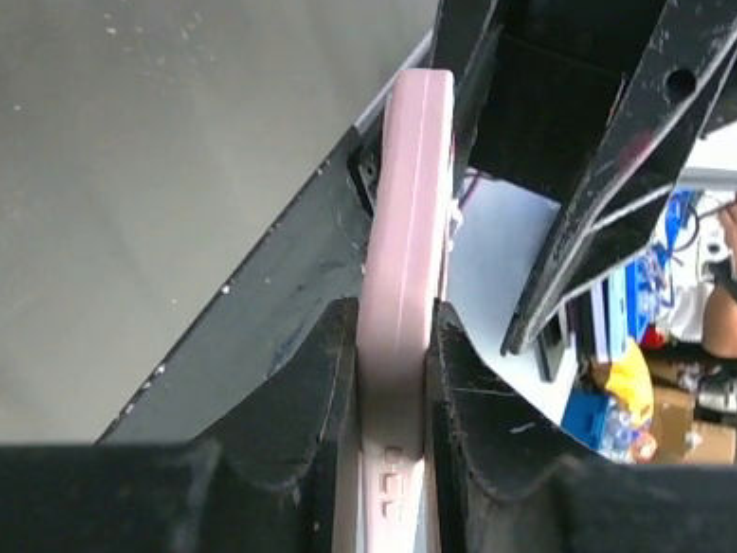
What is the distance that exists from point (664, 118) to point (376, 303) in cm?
11.4

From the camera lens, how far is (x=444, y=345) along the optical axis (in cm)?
11.5

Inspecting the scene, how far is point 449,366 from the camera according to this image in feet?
0.348

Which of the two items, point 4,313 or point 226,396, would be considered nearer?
point 4,313

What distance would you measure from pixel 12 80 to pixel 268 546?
0.258 metres

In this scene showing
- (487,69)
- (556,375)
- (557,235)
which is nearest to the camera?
(557,235)

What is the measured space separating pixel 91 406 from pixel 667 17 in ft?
0.846

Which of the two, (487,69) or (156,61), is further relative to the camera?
(156,61)

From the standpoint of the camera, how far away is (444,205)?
0.126m

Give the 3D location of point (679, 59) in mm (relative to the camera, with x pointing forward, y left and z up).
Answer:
(185, -80, 56)

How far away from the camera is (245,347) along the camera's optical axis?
390mm

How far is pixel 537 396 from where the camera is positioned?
2.812ft

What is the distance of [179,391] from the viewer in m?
0.352

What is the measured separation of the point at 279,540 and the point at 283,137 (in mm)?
368

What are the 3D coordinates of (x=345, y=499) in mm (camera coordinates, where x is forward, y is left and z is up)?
(98, 3, -29)

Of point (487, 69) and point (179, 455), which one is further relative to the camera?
point (487, 69)

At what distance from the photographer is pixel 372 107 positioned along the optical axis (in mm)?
484

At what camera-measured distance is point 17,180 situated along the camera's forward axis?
26.9 cm

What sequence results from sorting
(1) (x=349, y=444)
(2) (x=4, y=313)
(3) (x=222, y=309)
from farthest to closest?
(3) (x=222, y=309)
(2) (x=4, y=313)
(1) (x=349, y=444)

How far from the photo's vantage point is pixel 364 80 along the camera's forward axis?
47.4 centimetres

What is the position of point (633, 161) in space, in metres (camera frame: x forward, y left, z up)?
(0.187, -0.068, 0.030)

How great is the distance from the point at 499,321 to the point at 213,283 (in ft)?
1.373

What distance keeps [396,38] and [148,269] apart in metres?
0.266
